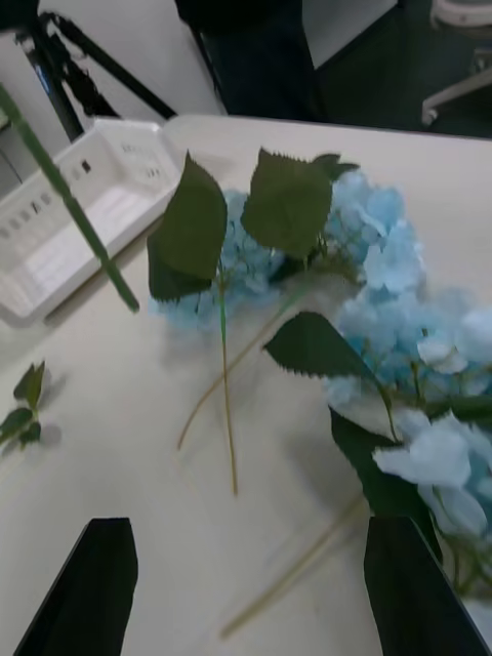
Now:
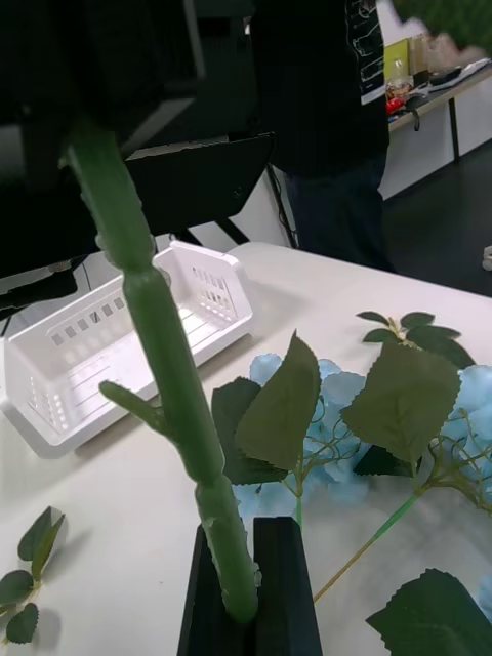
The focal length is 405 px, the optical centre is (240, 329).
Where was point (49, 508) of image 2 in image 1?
[32, 366]
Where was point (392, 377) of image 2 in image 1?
[272, 184]
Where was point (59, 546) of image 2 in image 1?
[47, 387]
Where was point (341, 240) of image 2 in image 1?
[269, 102]
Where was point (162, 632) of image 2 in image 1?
[135, 415]
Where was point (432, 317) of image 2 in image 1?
[338, 156]
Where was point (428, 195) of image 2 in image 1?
[370, 49]
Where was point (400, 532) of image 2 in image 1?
hidden
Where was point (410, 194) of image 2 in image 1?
[352, 50]
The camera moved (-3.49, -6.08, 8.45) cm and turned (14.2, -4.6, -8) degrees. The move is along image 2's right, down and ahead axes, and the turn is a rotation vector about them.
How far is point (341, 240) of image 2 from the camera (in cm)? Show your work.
Same point in image 1: (269, 102)
Lens distortion: small
With the camera's turn undone = (269, 102) rotated by (-14.2, 4.6, 8) degrees = (320, 226)
Shift in x = 320 − 341 = -21 px
Pixels from centre = 320 − 240 = 80 px
Depth = (focal length × move right − pixels from centre × move ahead) ÷ shift = (405 × (-3.49) − 80 × 8.45) ÷ (-21) = (-1413.45 − 676) ÷ (-21) = -2089.45 ÷ (-21) = 99.5 cm
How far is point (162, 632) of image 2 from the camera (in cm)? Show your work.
Same point in image 1: (135, 415)
Lens distortion: too large to triangulate
Estimated depth ≈ 31.5 cm
